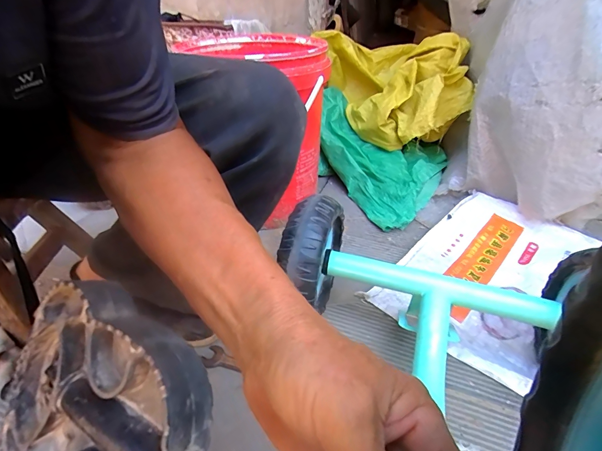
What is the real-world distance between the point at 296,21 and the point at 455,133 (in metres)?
0.55

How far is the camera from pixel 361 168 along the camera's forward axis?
0.88 m

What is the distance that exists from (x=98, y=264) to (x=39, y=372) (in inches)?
16.32

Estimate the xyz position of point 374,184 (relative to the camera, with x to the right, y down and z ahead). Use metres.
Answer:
(0.191, -0.107, 0.855)

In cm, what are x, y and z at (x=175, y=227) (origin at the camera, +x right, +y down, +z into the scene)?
(-8.7, 0.1, 23.1)

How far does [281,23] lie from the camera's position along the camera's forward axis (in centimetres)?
93.4

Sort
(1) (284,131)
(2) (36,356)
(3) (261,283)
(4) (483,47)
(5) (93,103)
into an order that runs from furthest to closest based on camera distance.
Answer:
1. (4) (483,47)
2. (1) (284,131)
3. (5) (93,103)
4. (3) (261,283)
5. (2) (36,356)

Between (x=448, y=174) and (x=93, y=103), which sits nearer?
(x=93, y=103)

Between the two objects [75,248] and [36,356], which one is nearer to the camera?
[36,356]

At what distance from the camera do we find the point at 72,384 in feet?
0.32

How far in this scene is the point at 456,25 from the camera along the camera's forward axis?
864mm

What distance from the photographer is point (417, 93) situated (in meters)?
0.90

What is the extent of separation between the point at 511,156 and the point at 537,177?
0.222 feet

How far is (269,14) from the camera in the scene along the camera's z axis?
3.077 feet

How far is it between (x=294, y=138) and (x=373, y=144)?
2.220 feet

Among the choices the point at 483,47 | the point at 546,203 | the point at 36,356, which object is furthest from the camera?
the point at 483,47

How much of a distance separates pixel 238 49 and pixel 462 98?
0.58 metres

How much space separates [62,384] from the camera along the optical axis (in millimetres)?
97

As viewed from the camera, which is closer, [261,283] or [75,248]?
[261,283]

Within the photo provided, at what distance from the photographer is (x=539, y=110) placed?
2.152 ft

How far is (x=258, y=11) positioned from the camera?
94.7 centimetres

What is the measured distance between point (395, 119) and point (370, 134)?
0.08 meters

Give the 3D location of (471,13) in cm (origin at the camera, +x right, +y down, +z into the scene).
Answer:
(43.3, -54.0, 84.3)
